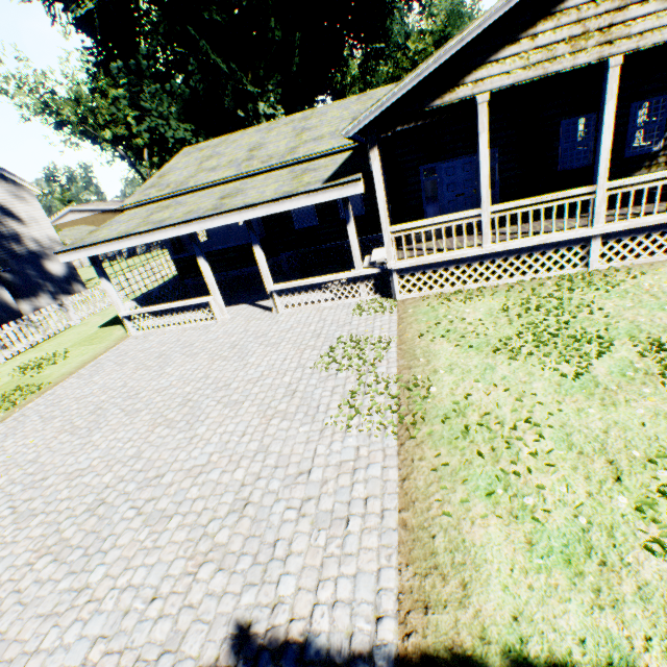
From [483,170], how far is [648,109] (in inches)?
692

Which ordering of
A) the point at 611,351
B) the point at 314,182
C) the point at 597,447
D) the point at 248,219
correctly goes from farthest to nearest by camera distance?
the point at 248,219 > the point at 314,182 > the point at 611,351 > the point at 597,447

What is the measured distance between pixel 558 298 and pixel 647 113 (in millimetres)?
18359

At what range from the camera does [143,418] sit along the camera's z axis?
7.13 m

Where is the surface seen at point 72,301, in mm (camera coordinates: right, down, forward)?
(-12672, -1543, 16188)

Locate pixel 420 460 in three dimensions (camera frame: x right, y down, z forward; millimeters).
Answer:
(1184, 1723, 4539)

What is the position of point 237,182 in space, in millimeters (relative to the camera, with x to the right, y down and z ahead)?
(-3611, -5641, 12492)

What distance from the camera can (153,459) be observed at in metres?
5.84

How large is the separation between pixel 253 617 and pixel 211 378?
5.50 m

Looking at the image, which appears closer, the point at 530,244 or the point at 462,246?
the point at 530,244

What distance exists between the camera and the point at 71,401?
867cm

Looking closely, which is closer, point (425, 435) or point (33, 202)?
point (425, 435)

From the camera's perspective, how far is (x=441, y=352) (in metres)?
6.80

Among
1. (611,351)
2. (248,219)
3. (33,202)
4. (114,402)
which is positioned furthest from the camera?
(33,202)

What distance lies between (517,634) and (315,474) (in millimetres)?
2695

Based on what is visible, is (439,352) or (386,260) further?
(386,260)

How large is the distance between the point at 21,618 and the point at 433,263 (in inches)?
387

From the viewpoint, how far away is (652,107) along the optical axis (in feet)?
55.8

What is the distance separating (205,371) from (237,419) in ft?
8.71

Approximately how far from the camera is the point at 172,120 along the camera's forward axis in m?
32.2

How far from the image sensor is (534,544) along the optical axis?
131 inches

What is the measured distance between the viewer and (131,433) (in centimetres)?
673

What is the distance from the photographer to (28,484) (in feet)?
19.7
